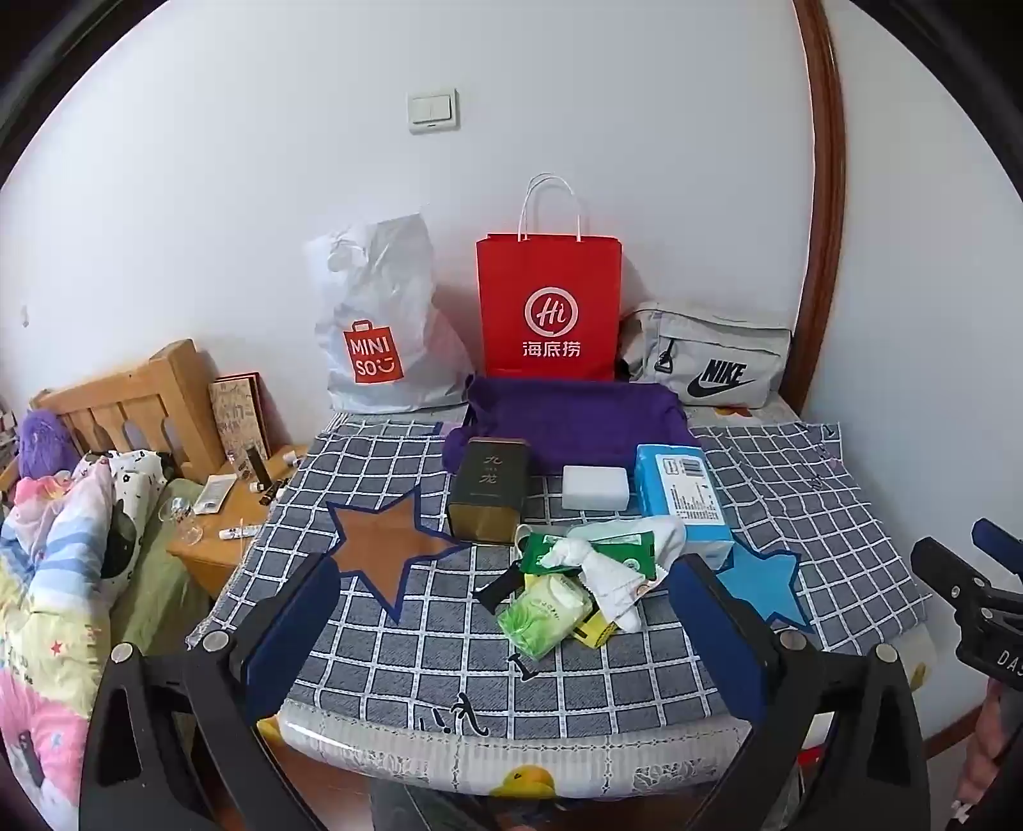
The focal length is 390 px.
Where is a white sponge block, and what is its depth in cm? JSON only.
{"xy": [587, 489], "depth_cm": 46.1}
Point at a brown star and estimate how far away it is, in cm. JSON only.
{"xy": [378, 546], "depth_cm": 42.8}
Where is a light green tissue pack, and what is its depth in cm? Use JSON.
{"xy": [548, 610], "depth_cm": 32.6}
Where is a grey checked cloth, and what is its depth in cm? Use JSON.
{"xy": [442, 670], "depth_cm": 31.0}
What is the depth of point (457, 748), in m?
0.252
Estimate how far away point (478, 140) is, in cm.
53.4
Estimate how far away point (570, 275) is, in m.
0.568
